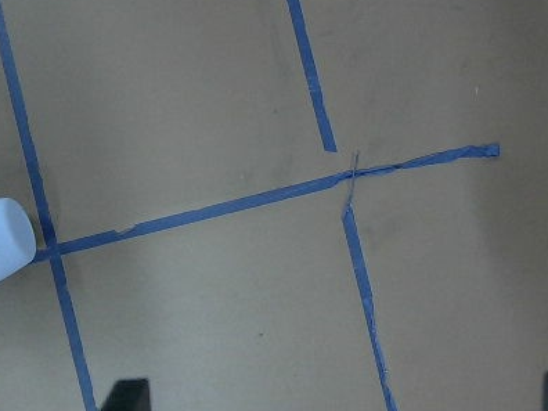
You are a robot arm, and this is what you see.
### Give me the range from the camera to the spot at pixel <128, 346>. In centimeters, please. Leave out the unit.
54.8

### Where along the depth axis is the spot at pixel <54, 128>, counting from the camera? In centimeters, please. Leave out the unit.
54.0

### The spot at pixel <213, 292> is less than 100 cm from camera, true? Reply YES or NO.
YES.

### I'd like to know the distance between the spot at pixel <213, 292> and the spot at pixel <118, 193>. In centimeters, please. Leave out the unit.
11.5

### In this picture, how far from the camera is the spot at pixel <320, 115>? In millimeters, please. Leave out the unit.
531

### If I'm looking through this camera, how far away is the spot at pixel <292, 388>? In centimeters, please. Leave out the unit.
54.4

